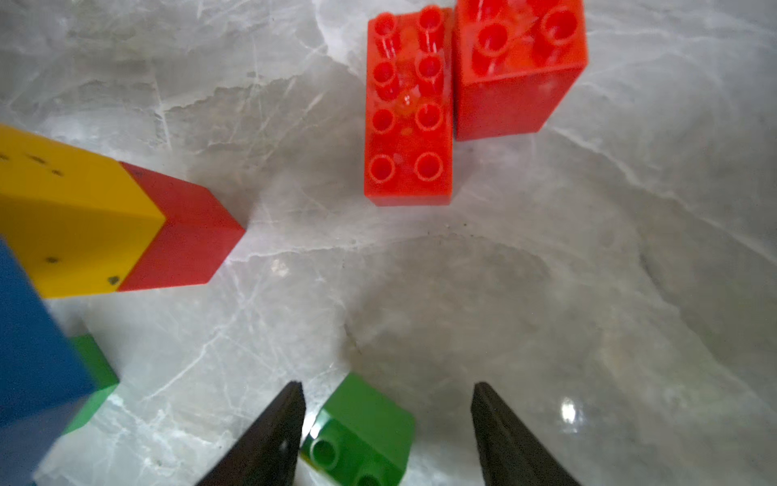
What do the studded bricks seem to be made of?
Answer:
They seem to be made of plastic.
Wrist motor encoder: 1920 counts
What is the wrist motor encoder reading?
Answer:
The wrist motor encoder reads 1920 counts.
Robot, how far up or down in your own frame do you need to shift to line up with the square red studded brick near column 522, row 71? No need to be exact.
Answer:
Up: 9 cm
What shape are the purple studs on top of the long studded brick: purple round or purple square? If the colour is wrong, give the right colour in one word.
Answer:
Red
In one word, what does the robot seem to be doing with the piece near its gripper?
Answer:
Grasping
